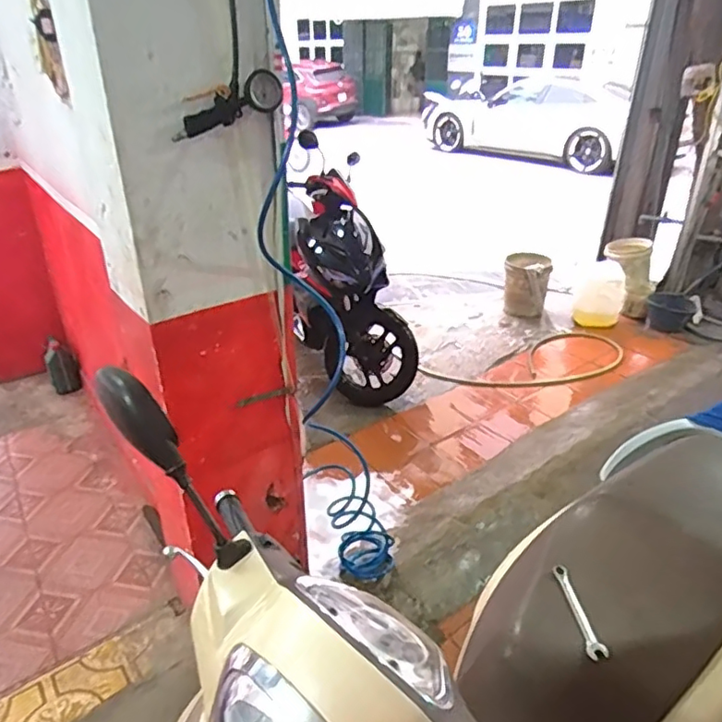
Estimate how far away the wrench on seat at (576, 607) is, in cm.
96.0
